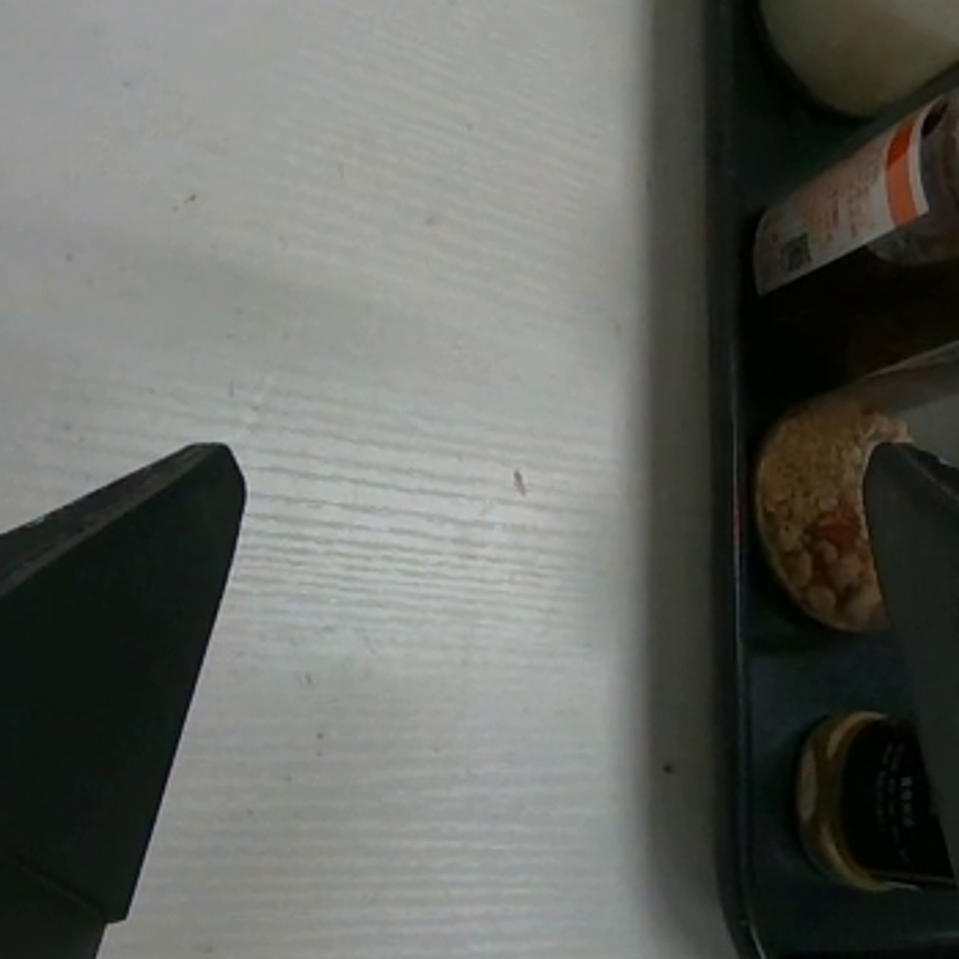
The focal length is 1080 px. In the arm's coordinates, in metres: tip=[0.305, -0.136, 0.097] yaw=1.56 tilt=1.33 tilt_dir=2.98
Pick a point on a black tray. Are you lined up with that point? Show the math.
Black tray: at (806, 932)
Going straight down, the gripper lands at: (334, 575)
Offset right in the picture: about 0.122 m
Offset up in the picture: about -0.070 m
Picture right, in the arm's axes = (cos(yaw), sin(yaw)) = (cos(1.56), sin(1.56)) = (0.011, 1.000)
Picture up, in the arm's axes = (-sin(yaw), cos(yaw)) = (-1.000, 0.011)
Move = offset right * picture right + offset up * picture up = 0.122 * (0.011, 1.000) + (-0.070) * (-1.000, 0.011) = (0.071, 0.121) m
New position = tip + move = (0.305, -0.136) + (0.071, 0.121) = (0.376, -0.015) m
Distance to move = sqrt(0.071^2 + 0.121^2) = 0.140 m
Lined up (within 0.02 m)? 0.140 >= 0.02, so no
